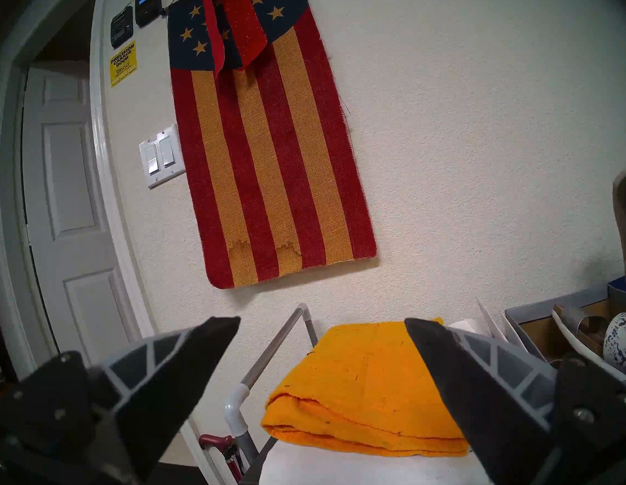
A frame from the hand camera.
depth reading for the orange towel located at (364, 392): 219 millimetres
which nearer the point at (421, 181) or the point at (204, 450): The point at (421, 181)
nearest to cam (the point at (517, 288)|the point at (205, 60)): The point at (517, 288)
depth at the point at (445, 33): 429 millimetres
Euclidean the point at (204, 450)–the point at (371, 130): 844 millimetres
